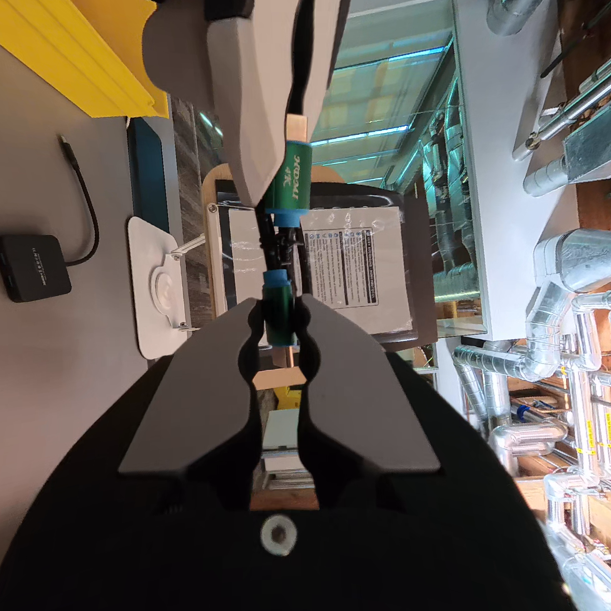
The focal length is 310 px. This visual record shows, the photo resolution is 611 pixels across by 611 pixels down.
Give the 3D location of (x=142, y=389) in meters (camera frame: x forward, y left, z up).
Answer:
(0.079, 0.044, -0.023)

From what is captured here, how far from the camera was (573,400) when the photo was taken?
248.0 cm

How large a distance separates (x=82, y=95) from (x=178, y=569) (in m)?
0.49

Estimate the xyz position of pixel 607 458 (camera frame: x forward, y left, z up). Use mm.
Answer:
(2498, -2283, -1178)

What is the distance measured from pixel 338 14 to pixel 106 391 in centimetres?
42.1

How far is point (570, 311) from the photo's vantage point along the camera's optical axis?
2.66m

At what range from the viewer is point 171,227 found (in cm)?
60.7

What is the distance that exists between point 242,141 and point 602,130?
2781 millimetres

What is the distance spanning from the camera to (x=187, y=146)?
9.060 feet

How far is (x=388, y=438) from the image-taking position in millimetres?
70

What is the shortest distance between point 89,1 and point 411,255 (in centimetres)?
60.0

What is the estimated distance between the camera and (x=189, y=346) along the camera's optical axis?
0.10 meters

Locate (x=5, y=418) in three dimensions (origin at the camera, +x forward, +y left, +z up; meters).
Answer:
(0.242, 0.259, -0.097)

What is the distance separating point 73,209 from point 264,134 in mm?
361

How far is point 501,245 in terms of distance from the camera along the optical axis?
2.76 m

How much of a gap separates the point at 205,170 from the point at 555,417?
424.6 centimetres

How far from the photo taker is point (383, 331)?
51.3 centimetres

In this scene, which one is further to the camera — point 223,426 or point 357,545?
point 223,426

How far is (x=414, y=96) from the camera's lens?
15.266ft
